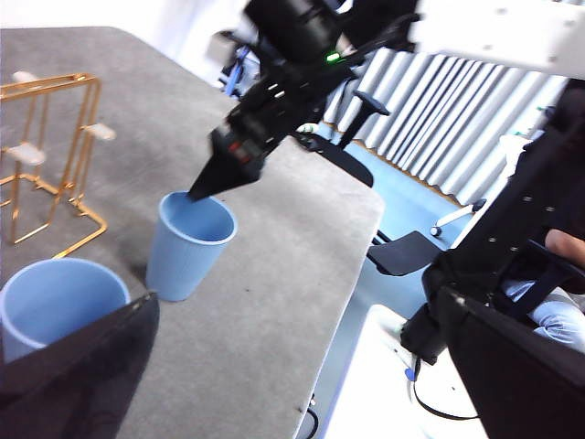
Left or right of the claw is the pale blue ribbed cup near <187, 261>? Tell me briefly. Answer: Left, no doubt.
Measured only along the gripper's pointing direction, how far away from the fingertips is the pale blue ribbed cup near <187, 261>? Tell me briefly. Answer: 272 mm or so.
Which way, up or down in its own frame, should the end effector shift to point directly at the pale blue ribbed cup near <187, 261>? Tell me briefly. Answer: You'd move down.
